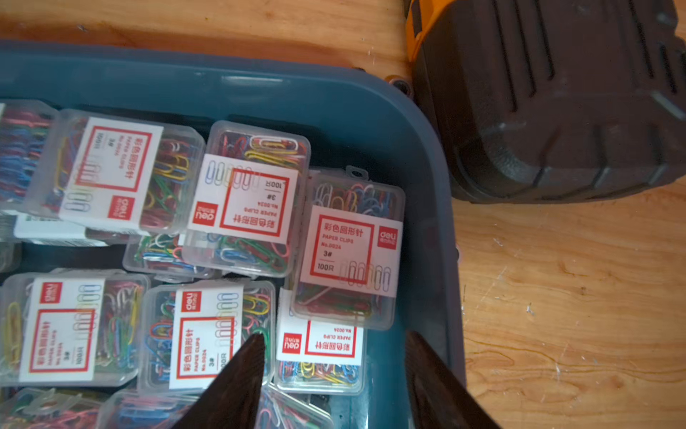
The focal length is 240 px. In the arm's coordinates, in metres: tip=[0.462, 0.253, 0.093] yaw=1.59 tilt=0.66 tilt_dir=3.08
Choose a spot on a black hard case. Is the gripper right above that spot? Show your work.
Black hard case: at (556, 99)
Going straight down, the gripper lands at: (334, 330)
Gap right in the image ≈ 0.114 m
Gap up in the image ≈ 0.108 m
Image right, in the arm's axes = (cos(yaw), sin(yaw)) = (cos(1.59), sin(1.59)) = (-0.019, 1.000)
Image up, in the arm's axes = (-sin(yaw), cos(yaw)) = (-1.000, -0.019)
Move = gap right × image right + gap up × image up = 0.114 × (-0.019, 1.000) + 0.108 × (-1.000, -0.019) = (-0.110, 0.112) m
Goal = tip + move = (0.462, 0.253) + (-0.110, 0.112) = (0.352, 0.365) m
Distance to move = √((-0.110)² + 0.112²) = 0.157 m
Lined up (within 0.02 m)? 0.157 ≥ 0.02, so no
